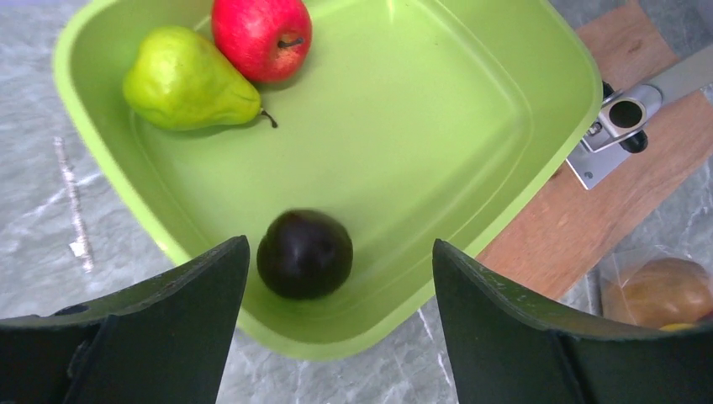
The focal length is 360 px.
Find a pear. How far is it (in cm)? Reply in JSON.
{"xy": [189, 93], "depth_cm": 24.0}
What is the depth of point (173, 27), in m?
0.24
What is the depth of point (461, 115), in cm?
35.7
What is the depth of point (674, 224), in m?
0.42
